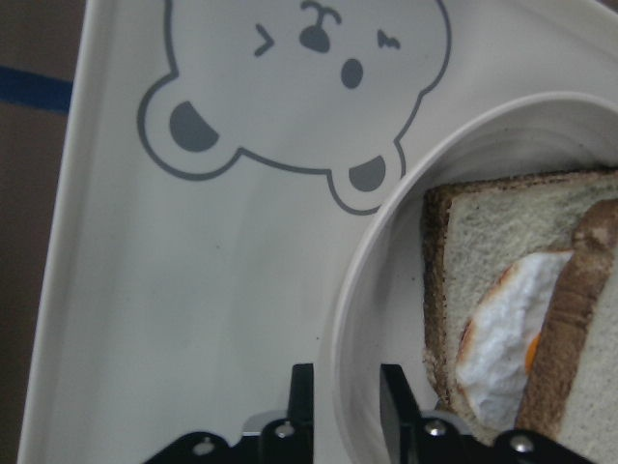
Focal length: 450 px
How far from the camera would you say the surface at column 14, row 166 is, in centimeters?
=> 16.3 cm
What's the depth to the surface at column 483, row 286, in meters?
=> 0.203 m
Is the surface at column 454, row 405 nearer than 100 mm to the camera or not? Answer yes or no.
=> no
